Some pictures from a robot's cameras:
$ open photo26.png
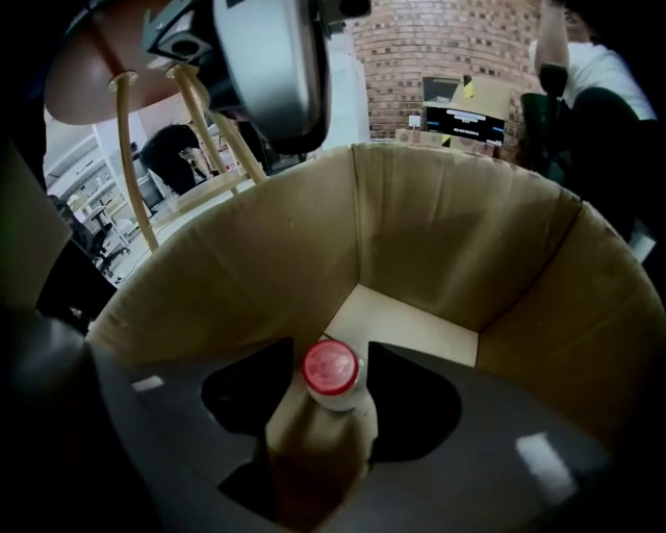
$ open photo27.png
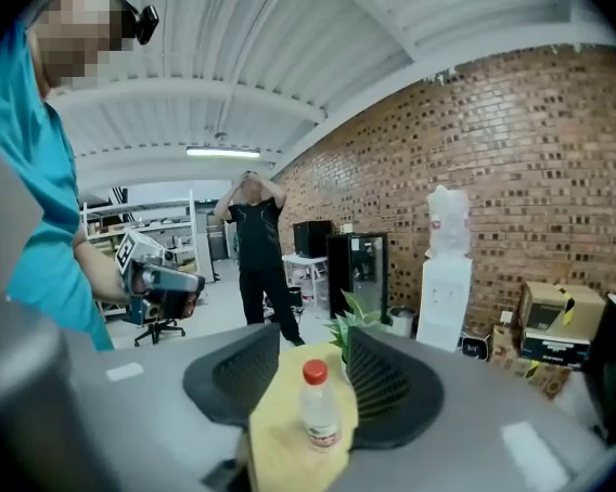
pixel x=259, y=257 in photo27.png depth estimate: 1.36 m
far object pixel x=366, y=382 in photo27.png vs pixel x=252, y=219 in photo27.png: Pixel x=252, y=219 in photo27.png
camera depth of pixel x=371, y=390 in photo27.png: 0.07 m
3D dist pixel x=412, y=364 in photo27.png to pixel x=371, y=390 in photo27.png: 0.04 m
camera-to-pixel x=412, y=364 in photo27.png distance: 0.05 m
